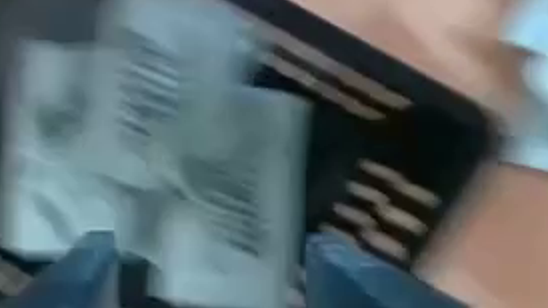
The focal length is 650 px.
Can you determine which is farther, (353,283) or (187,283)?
(187,283)

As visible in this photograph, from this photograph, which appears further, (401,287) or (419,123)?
(419,123)

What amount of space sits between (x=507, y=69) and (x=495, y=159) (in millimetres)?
60

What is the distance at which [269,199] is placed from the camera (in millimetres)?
187

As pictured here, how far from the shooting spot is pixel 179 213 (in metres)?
0.185

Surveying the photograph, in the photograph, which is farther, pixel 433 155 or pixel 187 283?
pixel 187 283

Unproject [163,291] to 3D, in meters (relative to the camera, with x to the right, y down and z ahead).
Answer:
(-0.032, 0.039, 0.186)

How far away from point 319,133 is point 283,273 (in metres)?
0.041

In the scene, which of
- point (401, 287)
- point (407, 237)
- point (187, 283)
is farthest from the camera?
point (187, 283)

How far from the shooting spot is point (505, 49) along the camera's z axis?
0.196 metres

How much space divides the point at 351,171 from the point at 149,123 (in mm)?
60

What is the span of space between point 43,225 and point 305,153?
82 mm

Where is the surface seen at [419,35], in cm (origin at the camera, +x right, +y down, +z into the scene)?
(4.0, -3.4, 19.5)

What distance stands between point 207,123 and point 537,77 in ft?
0.299

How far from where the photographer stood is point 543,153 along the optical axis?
196 mm

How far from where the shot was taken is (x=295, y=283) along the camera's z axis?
0.191 metres

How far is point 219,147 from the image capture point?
0.184 metres

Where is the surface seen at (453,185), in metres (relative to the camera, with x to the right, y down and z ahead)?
(0.036, 0.006, 0.145)

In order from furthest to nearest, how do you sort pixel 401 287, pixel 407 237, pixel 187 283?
pixel 187 283, pixel 407 237, pixel 401 287

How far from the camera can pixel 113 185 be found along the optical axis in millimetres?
191

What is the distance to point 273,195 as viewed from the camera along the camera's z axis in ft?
0.616

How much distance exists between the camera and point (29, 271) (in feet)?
0.633

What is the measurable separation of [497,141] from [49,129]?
123 millimetres
